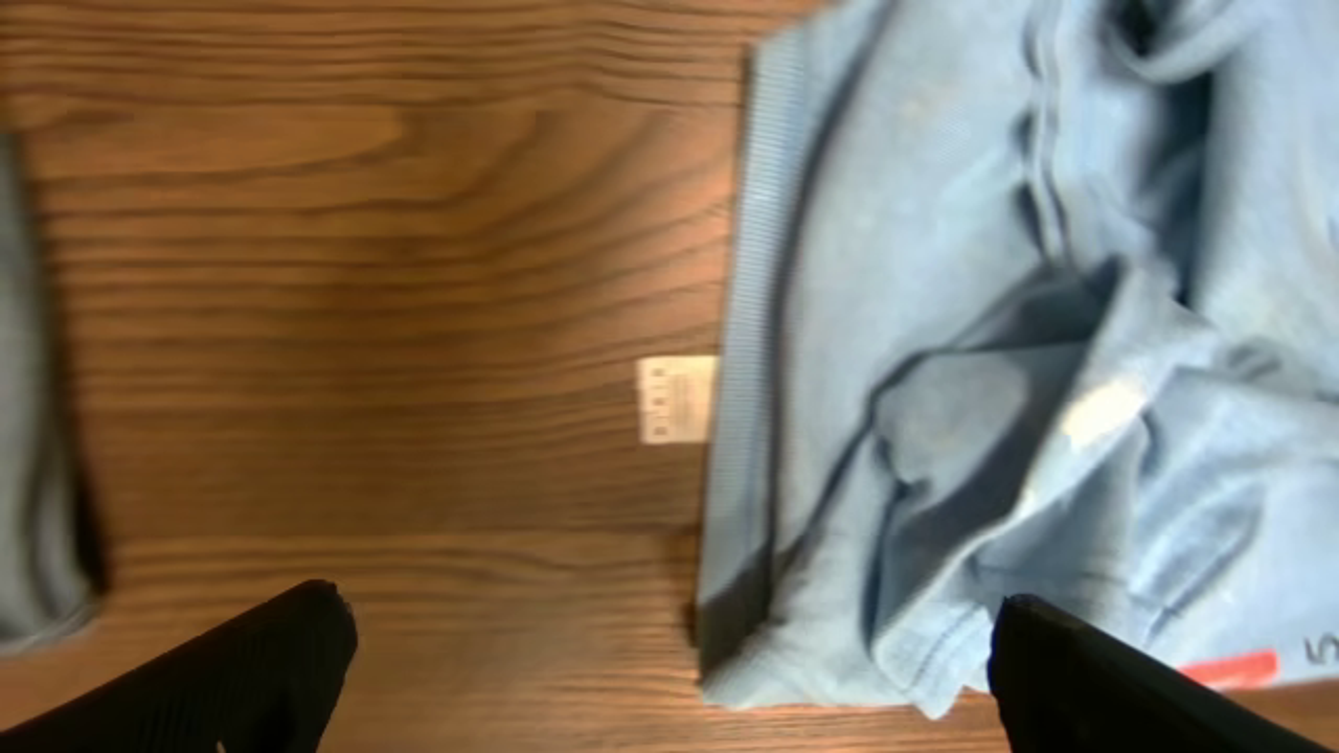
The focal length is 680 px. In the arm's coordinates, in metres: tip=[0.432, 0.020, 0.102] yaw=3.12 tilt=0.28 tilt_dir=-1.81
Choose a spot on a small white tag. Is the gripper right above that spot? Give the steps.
Small white tag: pixel (674, 398)
Spot straight below the gripper: (644, 423)
Error right in the image ≈ 0.009 m
Error up in the image ≈ 0.007 m
Image right, in the arm's axes = (cos(yaw), sin(yaw)) = (cos(3.12), sin(3.12)) = (-1.000, 0.022)
Image up, in the arm's axes = (-sin(yaw), cos(yaw)) = (-0.022, -1.000)
Move = error right × image right + error up × image up = 0.009 × (-1.000, 0.022) + 0.007 × (-0.022, -1.000) = (-0.009, -0.007) m
Target = tip + move = (0.432, 0.020) + (-0.009, -0.007) = (0.423, 0.013) m
Length of the move = √((-0.009)² + (-0.007)²) = 0.011 m
Lined up (within 0.02 m)? 0.011 < 0.02, so yes
